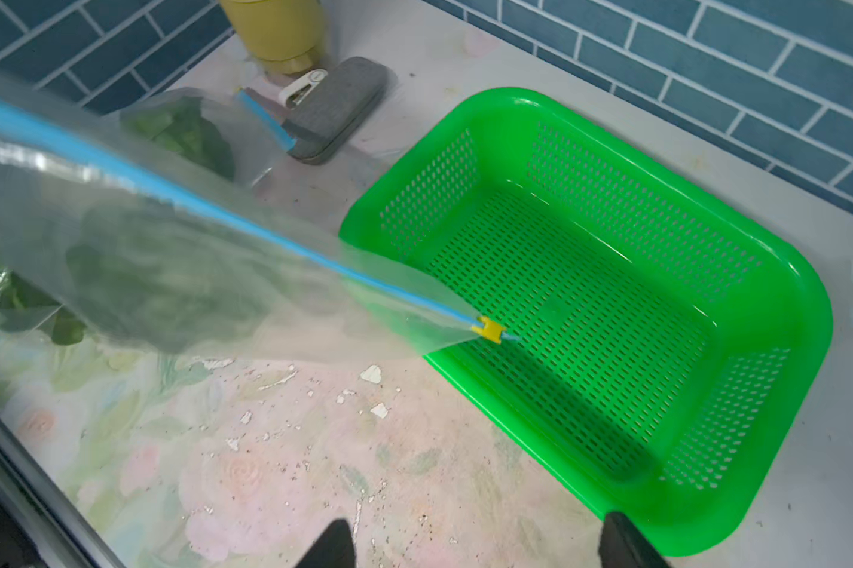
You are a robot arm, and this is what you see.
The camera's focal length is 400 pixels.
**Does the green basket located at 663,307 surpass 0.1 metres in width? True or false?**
true

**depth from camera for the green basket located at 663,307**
43.0 centimetres

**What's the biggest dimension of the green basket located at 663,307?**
37.9 centimetres

